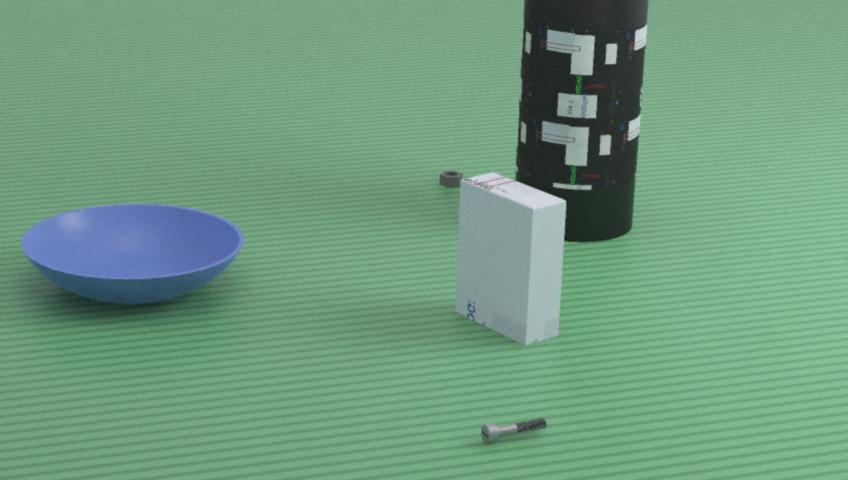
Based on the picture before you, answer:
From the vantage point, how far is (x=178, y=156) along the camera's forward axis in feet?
5.193

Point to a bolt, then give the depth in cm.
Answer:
(496, 432), 110.0 cm

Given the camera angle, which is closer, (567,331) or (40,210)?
(567,331)

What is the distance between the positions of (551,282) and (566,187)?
18.6 cm

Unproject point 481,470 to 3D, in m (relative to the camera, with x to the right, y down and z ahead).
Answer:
(0.031, 0.125, 1.074)

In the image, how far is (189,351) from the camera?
121.4 centimetres

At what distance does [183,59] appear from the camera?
6.122 ft

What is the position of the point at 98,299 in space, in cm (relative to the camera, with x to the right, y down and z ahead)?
(-20.8, 3.8, 126.6)

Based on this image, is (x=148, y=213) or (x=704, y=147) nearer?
(x=148, y=213)

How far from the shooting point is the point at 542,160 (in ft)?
4.632

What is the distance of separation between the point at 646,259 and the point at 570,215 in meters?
0.065

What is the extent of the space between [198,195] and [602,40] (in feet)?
1.097

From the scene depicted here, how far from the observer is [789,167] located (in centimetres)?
160.8

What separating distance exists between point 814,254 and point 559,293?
0.851 feet

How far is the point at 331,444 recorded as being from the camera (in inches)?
43.24

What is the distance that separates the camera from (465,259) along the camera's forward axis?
1269mm

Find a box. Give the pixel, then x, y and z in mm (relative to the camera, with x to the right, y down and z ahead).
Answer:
[510, 257], at (54, 11, 1233)

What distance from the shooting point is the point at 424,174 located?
156.0 cm

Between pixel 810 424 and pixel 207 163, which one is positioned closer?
pixel 810 424
